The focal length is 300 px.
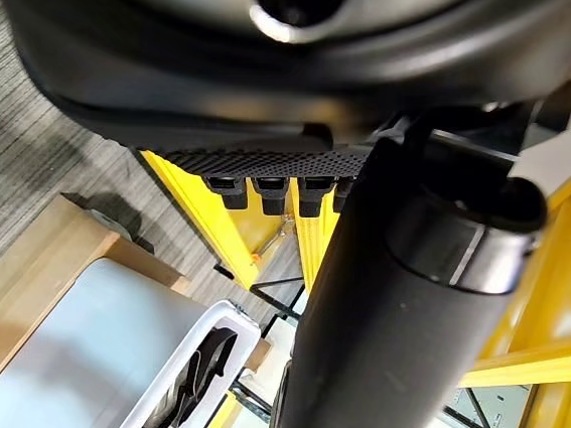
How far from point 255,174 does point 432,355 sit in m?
0.070

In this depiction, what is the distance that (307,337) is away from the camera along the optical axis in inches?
3.05

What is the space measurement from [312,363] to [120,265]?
2.451ft

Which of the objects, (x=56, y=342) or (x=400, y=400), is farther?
(x=56, y=342)

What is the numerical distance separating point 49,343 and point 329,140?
0.818 metres

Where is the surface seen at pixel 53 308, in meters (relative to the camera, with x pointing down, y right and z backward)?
(0.210, -0.511, -0.674)

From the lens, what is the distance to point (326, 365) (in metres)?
0.072

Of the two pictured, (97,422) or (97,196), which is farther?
(97,196)

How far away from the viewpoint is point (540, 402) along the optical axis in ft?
2.681

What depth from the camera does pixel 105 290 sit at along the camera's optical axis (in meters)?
0.672

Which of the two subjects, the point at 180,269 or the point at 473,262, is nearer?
the point at 473,262

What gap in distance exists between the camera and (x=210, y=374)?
0.816 metres

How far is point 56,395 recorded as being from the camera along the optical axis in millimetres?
579

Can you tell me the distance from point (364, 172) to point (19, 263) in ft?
2.936

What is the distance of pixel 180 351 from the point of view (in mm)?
558

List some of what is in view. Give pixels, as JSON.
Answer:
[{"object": "plastic box", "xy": [175, 385]}]

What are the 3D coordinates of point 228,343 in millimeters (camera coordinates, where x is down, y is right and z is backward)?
(365, -161, -835)

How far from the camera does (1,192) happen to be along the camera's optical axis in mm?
622
